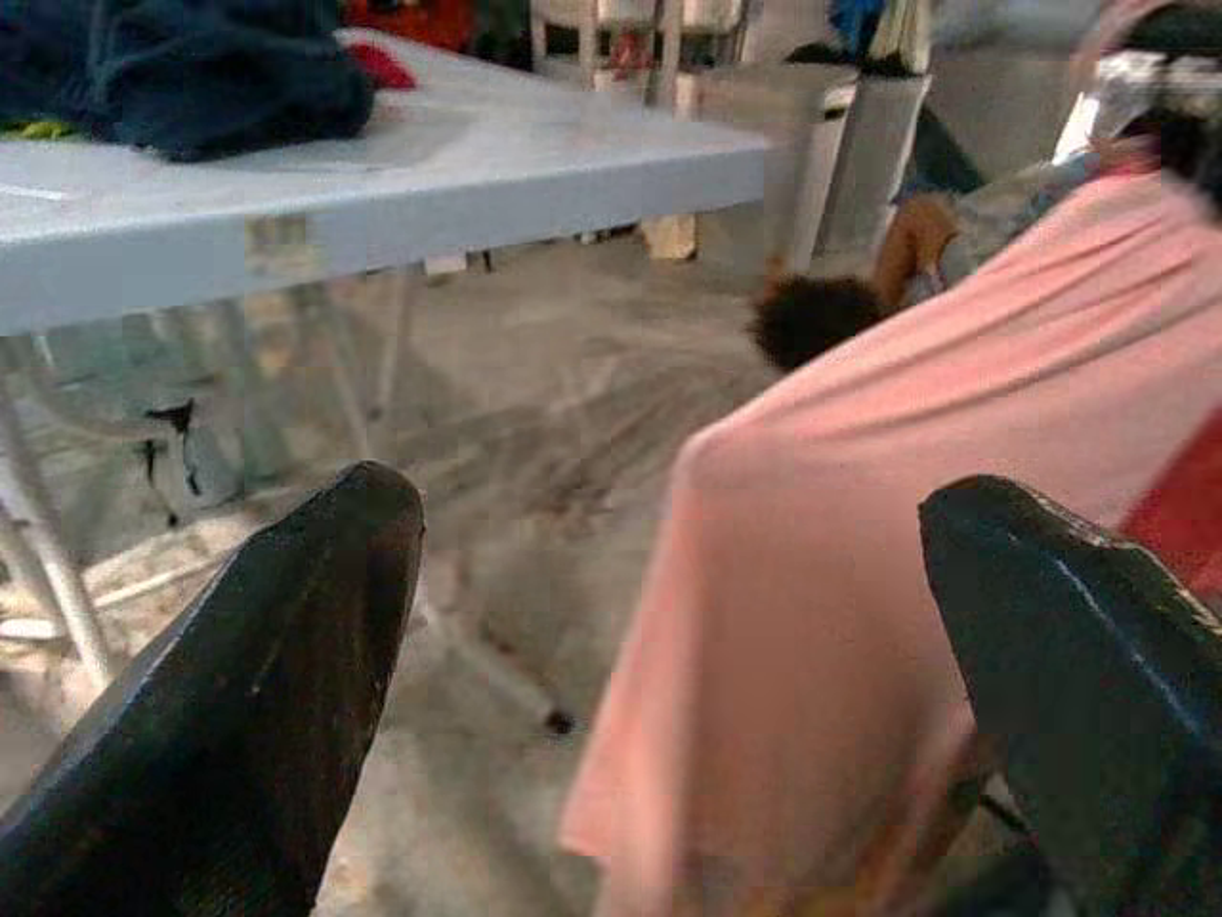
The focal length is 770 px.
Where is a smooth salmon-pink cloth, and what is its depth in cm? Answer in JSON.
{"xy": [783, 702], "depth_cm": 38.2}
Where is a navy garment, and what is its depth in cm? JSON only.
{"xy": [188, 81], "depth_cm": 40.9}
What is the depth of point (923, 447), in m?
0.337
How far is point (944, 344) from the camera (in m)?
0.319
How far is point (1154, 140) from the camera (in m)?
0.311
